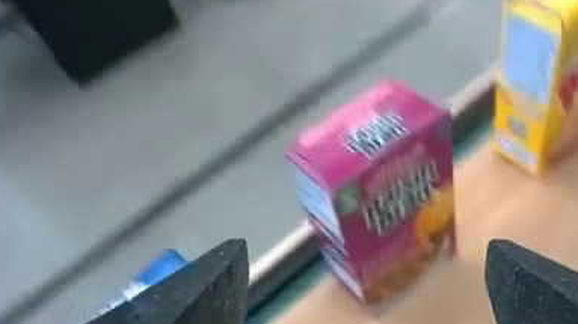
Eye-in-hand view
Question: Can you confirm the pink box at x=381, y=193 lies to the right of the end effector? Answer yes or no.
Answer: Yes.

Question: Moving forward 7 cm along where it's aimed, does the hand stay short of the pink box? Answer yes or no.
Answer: Yes.

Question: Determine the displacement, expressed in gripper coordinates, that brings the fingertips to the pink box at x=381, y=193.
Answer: Right 1.6 cm, down 3.1 cm, forward 11.5 cm.

